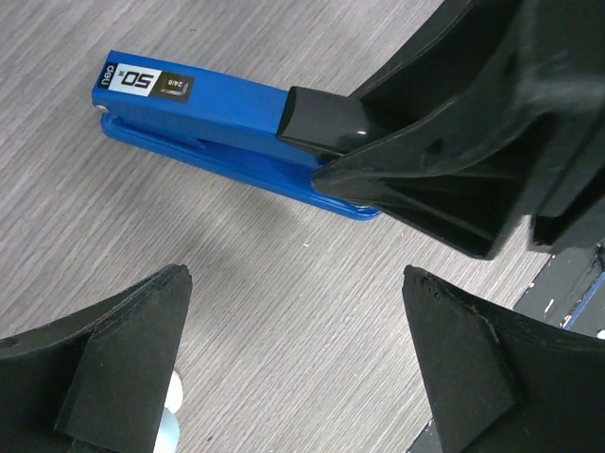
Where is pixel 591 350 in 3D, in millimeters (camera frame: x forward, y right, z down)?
(62, 48, 21)

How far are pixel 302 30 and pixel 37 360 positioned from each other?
0.681ft

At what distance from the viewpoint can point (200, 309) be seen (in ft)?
0.714

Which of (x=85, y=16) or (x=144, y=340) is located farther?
(x=85, y=16)

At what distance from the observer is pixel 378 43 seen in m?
0.228

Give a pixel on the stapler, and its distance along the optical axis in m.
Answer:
(198, 105), 0.149 m

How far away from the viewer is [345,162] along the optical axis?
144mm

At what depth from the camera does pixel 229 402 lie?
0.761 ft

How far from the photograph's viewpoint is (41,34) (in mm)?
174

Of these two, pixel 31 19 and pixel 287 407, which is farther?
pixel 287 407

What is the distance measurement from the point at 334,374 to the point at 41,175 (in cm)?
20.9

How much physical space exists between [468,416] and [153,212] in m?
0.174

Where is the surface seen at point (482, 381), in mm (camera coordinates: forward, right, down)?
(85, 42, 36)

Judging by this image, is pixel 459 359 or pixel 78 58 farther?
pixel 78 58

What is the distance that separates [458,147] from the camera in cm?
8.7

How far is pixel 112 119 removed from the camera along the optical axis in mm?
174

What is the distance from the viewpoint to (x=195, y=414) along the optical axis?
226 mm

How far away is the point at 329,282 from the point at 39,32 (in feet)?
0.666
